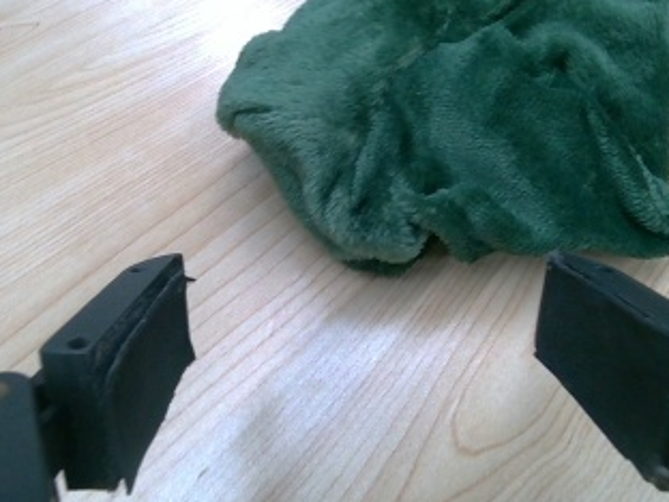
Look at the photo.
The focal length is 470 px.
viewer distance to the cloth near x=470, y=125 = 144mm
Distance (the cloth near x=470, y=125, pixel x=365, y=357) = 80mm
nearest pick (pixel x=337, y=224, pixel x=52, y=61) = pixel x=337, y=224
deeper object, pixel x=106, y=365 vs pixel x=378, y=320 = pixel x=378, y=320
pixel x=221, y=157 camera range = 193mm
depth to pixel x=650, y=108 = 159mm
pixel x=221, y=157 / pixel x=378, y=320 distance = 94mm
pixel x=337, y=224 ↔ pixel x=106, y=365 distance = 90mm
